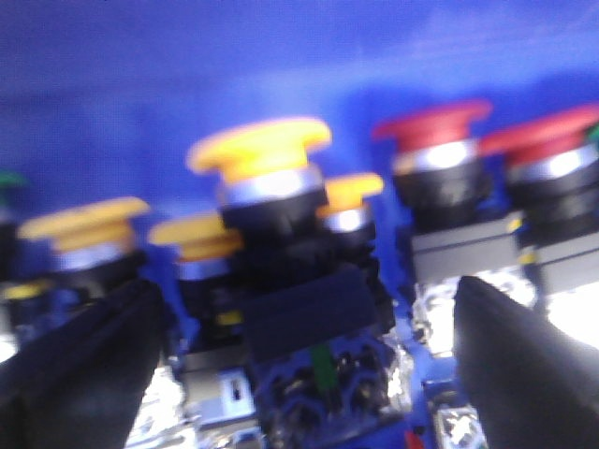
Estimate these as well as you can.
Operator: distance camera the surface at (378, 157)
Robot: 171 mm.
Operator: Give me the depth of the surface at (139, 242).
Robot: 159 mm.
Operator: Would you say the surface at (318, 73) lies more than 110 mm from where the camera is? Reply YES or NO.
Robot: YES.
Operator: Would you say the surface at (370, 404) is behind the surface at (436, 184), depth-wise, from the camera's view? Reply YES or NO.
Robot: NO.
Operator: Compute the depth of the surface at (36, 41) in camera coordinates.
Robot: 126 mm.
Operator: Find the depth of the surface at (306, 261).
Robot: 115 mm.
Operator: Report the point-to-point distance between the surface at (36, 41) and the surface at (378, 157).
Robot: 114 mm.
